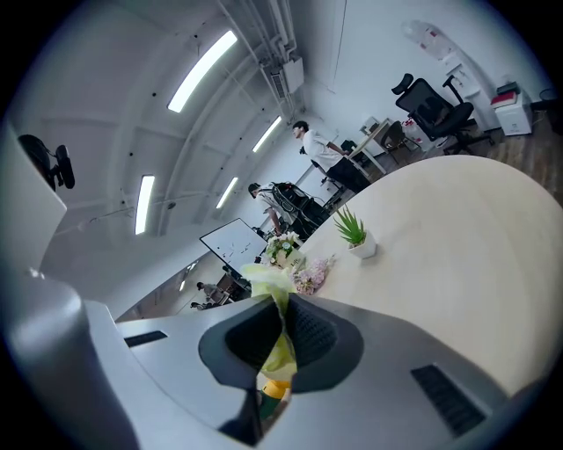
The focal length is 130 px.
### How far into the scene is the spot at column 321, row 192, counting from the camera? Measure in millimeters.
4648

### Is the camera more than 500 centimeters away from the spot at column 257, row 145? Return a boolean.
False

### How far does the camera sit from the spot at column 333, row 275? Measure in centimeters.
34.3

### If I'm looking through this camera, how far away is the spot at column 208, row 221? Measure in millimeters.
5227

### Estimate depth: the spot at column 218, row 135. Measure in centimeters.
284.8

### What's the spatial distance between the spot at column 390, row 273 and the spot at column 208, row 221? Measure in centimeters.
608.4

